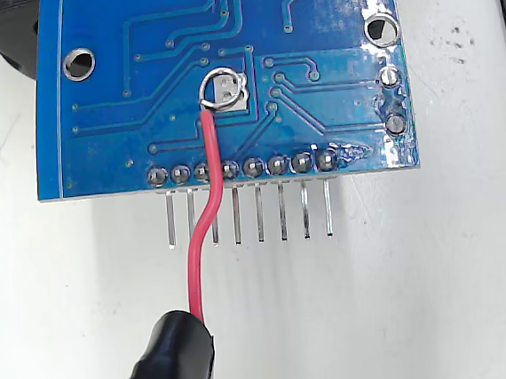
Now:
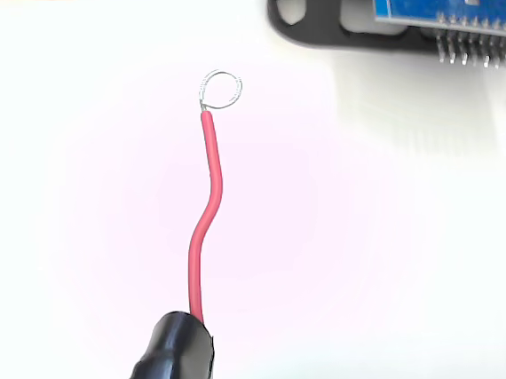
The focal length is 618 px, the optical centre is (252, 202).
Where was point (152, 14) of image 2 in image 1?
out of view
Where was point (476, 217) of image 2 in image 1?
[301, 371]
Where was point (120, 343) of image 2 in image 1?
out of view
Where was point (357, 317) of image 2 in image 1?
out of view
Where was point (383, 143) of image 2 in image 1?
[160, 269]
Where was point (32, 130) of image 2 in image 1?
out of view
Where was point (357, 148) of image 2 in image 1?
[123, 283]
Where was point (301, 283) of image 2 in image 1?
out of view
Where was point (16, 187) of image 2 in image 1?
out of view
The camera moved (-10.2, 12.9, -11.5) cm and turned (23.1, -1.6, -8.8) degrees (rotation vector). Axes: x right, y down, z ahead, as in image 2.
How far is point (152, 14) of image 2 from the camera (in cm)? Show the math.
Same point in image 1: out of view, so can't triangulate
Depth by eye ≈ 35.3 cm
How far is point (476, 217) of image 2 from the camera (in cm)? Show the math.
Same point in image 1: (301, 371)
Lens distortion: too large to triangulate
Depth by eye ≈ 28.0 cm
